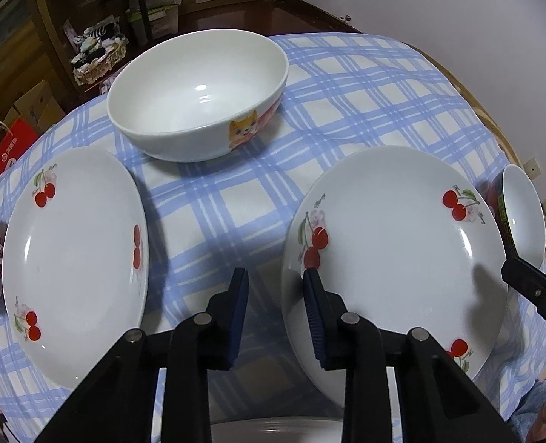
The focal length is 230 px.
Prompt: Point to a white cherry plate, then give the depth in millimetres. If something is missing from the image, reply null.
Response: [392, 255], 146 millimetres

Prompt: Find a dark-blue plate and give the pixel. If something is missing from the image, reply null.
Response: null

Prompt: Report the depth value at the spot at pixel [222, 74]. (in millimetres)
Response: It's 174 millimetres away.

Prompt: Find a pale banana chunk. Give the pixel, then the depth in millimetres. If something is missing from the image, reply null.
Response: null

